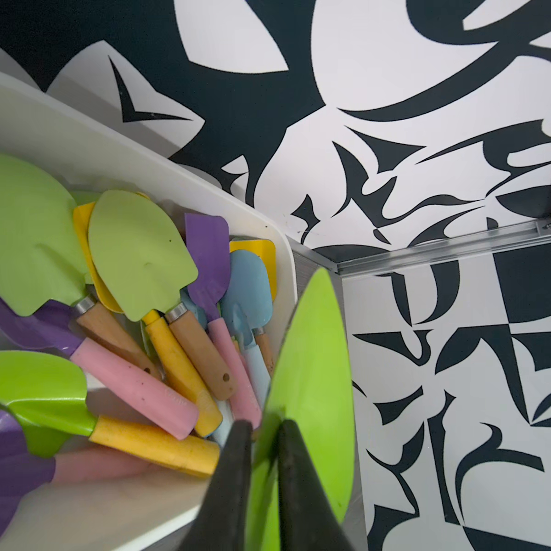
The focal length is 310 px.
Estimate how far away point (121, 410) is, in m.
0.24
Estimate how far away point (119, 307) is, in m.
0.23
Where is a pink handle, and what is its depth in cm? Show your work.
Pixel: (147, 395)
Endpoints: (78, 347), (193, 426)
Apparent size = √((193 - 78)² + (426 - 347)²) = 140 px
Actual size ≈ 9.7 cm
Depth = focal length · actual size / apparent size = 310 · 9.7 / 140 = 21.5 cm
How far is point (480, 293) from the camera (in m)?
0.61
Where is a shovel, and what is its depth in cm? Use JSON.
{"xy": [33, 385], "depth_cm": 19.2}
